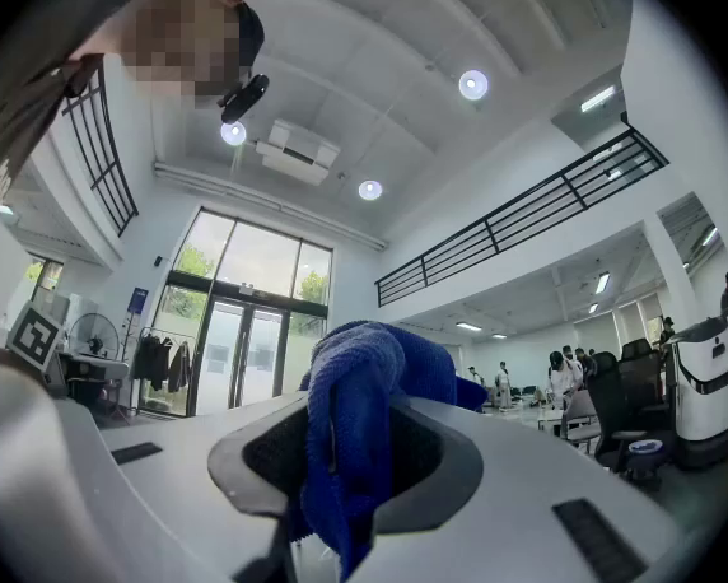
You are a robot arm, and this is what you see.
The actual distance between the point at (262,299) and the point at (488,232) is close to 4.5 meters.
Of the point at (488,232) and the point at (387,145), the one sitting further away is the point at (387,145).
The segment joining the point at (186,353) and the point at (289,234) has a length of 3.6 meters.
